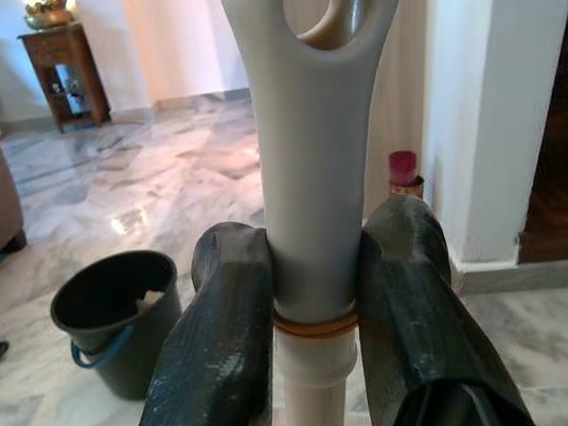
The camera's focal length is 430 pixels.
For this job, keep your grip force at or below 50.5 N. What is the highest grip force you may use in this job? The highest grip force I may use is 50.5 N.
In terms of distance to the camera, which is greater: the spot at <500, 101> or the spot at <330, 220>? spot at <500, 101>
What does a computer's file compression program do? It makes files take up less storage space by encoding their data more efficiently.
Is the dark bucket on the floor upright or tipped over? Upright
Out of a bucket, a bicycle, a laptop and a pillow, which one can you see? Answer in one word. Bucket
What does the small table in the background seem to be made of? Dark brown wood
Say the depth of the broom handle at <311, 156>. (Unit: inches) Just the number. 3.0
